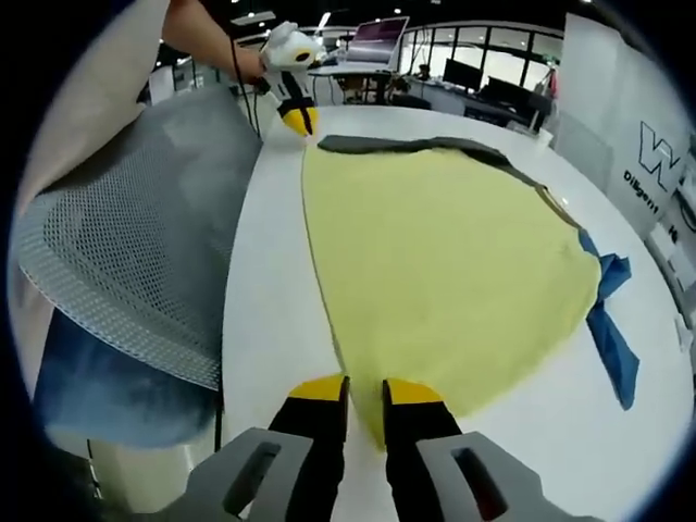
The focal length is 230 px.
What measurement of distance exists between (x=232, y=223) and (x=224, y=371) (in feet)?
0.558

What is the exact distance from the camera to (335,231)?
0.672ft

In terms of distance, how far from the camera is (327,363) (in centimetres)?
13.4

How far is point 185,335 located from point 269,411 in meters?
0.074

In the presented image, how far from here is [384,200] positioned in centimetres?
23.8

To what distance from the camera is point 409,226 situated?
21.3 cm

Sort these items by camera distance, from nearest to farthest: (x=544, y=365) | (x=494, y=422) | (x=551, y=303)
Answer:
1. (x=494, y=422)
2. (x=544, y=365)
3. (x=551, y=303)

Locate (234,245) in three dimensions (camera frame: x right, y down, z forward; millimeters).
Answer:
(-120, -26, 194)

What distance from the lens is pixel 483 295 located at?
16.7 cm

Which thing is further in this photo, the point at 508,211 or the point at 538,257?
the point at 508,211

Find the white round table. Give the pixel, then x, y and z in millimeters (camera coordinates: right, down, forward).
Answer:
[272,284], at (-68, 9, 168)

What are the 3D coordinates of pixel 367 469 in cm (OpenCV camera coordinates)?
(0.3, 10.9, 9.4)

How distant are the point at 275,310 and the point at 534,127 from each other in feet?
9.592

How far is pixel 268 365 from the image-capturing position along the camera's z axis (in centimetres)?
13.0

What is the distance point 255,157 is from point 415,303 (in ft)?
1.190

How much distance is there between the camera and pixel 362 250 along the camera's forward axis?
0.191 metres

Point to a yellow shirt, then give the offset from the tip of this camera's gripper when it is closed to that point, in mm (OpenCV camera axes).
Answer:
(435, 250), offset (54, -75, 67)

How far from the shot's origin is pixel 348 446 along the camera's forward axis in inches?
4.03

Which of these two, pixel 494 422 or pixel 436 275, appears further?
pixel 436 275
